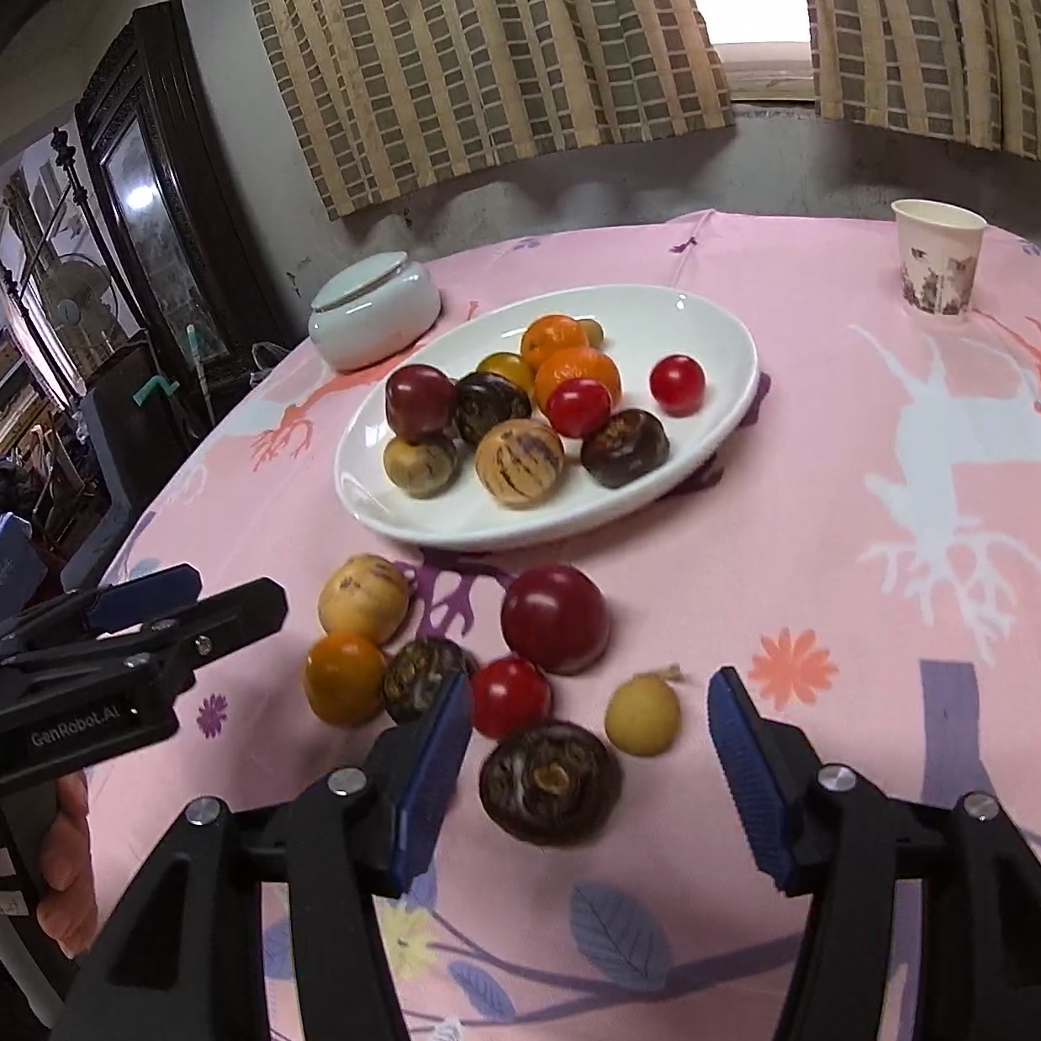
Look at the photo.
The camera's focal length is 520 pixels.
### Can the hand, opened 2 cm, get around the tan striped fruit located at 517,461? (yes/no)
No.

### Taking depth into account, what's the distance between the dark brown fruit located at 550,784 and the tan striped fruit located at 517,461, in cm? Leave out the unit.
14.1

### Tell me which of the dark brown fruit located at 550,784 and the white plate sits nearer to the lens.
dark brown fruit

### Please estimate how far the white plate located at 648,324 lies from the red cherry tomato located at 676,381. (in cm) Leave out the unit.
9.8

